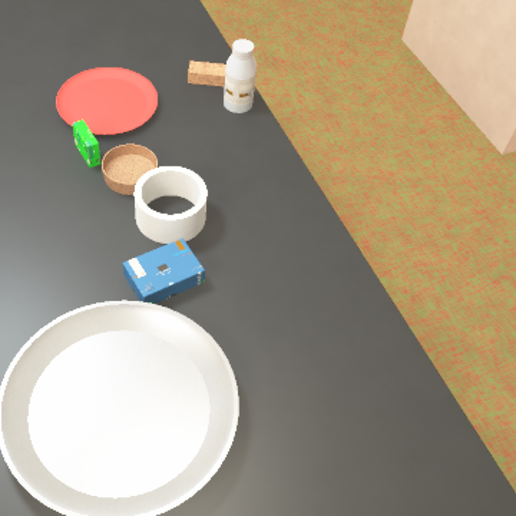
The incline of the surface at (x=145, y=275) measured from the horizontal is 0°.
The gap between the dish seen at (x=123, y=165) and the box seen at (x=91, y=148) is 1 cm.
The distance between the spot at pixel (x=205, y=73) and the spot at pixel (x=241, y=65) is 10 cm.
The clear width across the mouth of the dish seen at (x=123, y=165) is 7 cm.
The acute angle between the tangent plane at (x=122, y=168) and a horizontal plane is 0°.
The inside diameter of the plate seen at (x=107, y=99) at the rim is 15 cm.
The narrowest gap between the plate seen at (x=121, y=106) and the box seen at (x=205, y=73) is 6 cm.
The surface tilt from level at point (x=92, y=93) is 0°.
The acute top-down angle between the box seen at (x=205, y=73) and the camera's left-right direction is 3°.
